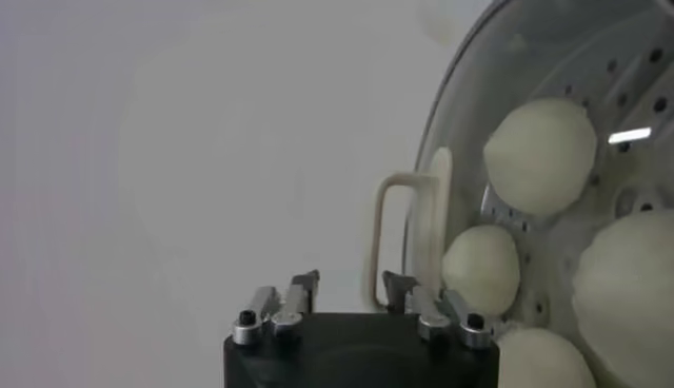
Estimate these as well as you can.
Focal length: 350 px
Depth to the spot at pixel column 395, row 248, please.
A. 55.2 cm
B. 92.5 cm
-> A
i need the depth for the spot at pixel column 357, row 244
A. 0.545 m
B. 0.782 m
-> A
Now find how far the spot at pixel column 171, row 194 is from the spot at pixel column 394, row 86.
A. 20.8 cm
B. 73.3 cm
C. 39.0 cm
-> C
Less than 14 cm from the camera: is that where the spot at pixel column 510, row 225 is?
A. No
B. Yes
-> A
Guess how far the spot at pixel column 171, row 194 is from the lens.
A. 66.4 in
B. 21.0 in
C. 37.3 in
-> B
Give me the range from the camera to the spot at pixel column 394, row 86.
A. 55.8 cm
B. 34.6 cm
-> A
